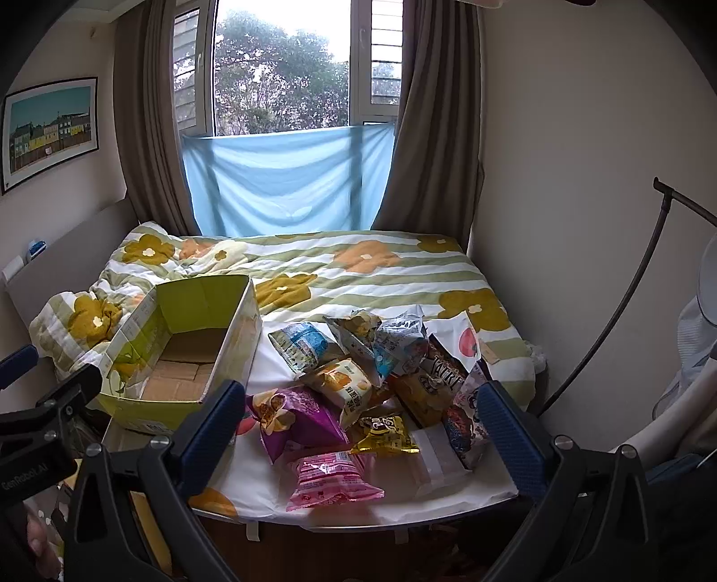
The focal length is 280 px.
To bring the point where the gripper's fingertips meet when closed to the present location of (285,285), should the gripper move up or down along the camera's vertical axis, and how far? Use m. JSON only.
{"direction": "up", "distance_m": 0.110}

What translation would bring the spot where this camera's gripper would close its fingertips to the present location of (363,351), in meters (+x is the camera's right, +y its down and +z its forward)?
(0.005, 0.045, 0.345)

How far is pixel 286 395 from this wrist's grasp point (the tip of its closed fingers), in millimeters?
263

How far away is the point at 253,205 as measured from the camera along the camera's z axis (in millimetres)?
1587

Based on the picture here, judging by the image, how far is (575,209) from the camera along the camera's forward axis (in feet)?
2.121

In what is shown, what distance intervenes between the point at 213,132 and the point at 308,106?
2.029 ft

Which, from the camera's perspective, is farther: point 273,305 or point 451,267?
point 451,267

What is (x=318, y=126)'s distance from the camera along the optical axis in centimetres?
136.7

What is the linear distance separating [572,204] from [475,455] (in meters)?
0.836

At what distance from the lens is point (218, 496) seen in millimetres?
274

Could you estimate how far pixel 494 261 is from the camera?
4.060ft

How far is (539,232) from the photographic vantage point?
0.869 metres

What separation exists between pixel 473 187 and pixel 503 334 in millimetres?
920

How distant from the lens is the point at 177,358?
0.473 meters

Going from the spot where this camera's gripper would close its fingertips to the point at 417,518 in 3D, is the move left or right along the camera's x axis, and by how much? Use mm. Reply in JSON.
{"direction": "right", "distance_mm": 73}

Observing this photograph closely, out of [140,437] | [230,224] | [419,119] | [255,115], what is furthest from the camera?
[230,224]

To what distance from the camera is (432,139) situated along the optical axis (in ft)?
4.097

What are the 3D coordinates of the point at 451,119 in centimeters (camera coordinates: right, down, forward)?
(49.2, -99.6, 117.2)

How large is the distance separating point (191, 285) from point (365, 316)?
37.8 centimetres

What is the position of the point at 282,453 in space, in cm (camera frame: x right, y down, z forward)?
(-11.2, 21.7, 34.8)

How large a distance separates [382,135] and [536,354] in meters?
1.404

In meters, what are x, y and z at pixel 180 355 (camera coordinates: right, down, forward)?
(-0.375, 0.107, 0.482)

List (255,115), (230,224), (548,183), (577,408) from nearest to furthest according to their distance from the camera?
(577,408)
(548,183)
(255,115)
(230,224)

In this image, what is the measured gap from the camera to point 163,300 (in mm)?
501

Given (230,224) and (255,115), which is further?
(230,224)

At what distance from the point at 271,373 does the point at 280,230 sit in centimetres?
141.4

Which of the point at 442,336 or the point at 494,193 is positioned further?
the point at 494,193
